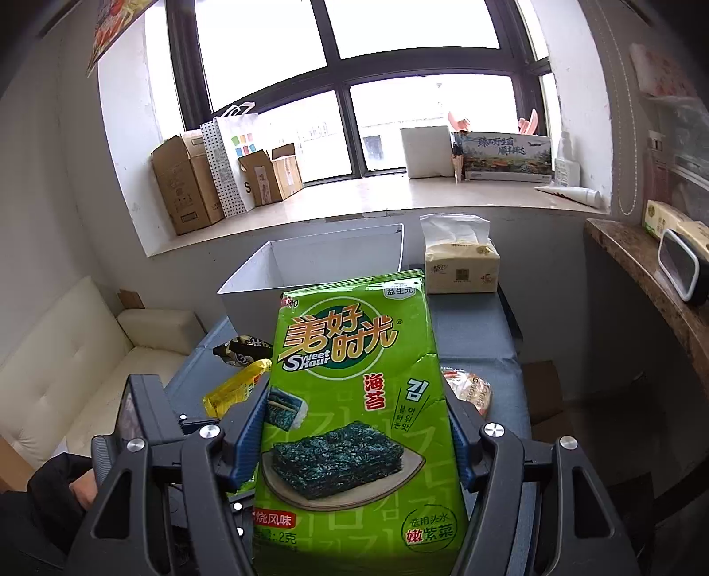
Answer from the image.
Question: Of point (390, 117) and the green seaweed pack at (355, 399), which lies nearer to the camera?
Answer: The green seaweed pack at (355, 399).

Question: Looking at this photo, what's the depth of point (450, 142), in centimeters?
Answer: Around 71 cm.

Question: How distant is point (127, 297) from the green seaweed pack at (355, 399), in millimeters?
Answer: ~1499 mm

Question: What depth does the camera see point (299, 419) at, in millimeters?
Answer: Close to 92 mm.

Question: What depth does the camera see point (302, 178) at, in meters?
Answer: Roughly 1.12 m from the viewpoint.

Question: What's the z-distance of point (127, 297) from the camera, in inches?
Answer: I'd estimate 42 in.

